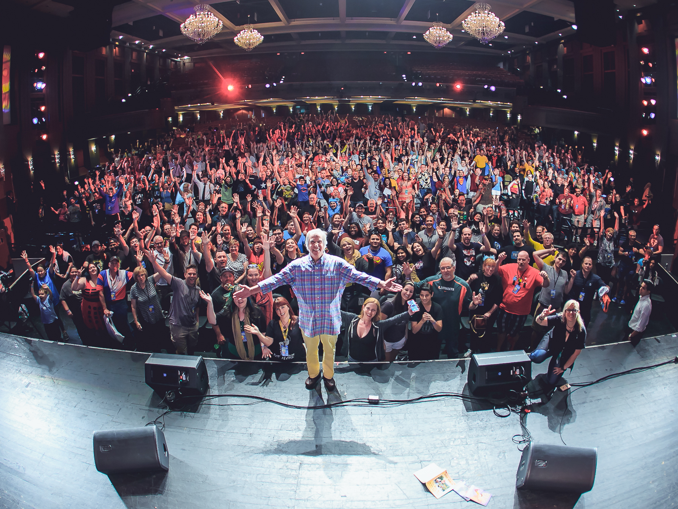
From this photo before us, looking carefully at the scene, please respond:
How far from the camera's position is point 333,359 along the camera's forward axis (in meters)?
3.20

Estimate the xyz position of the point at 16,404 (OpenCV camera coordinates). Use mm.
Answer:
(-2557, 1191, 3245)

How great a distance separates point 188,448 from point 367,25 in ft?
45.7

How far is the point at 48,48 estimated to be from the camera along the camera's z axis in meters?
8.81

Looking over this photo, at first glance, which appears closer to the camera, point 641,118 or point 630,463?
point 630,463

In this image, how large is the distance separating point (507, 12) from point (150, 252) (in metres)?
12.2

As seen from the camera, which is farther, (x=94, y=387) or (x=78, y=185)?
(x=78, y=185)

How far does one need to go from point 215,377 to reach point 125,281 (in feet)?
4.94

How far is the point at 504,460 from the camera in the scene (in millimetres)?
2573

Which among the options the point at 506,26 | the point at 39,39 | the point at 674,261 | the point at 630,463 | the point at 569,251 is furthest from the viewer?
the point at 506,26

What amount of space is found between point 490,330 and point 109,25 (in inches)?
310

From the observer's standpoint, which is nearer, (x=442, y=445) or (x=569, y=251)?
(x=442, y=445)

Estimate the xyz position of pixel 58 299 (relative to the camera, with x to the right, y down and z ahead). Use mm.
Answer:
(-3117, 498, 4552)

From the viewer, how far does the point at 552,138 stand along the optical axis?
46.5ft

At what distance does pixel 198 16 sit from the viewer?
9.05 metres

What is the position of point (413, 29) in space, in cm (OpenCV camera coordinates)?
(254, -767, 1384)

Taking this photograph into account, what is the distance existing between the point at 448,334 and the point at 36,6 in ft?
35.3

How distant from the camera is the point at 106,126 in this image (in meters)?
11.7

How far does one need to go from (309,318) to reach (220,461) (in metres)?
1.07

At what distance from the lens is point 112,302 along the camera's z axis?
4.04 metres

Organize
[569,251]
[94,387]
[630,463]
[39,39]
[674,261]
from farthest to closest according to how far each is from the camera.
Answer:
[39,39]
[674,261]
[569,251]
[94,387]
[630,463]

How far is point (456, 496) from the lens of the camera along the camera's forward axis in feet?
7.65

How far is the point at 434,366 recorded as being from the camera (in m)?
3.48
